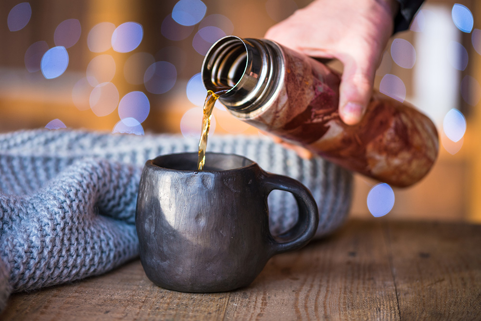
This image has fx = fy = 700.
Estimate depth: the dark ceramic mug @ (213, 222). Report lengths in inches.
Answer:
Around 18.8in
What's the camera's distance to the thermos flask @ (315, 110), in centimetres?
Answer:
Around 53.8cm
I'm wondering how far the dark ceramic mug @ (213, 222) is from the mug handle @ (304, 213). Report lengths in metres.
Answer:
Around 0.085m
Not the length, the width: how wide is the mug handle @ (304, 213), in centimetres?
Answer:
Around 3.7cm
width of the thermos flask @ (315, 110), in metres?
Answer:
Around 0.062m
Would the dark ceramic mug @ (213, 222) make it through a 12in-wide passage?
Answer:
Yes
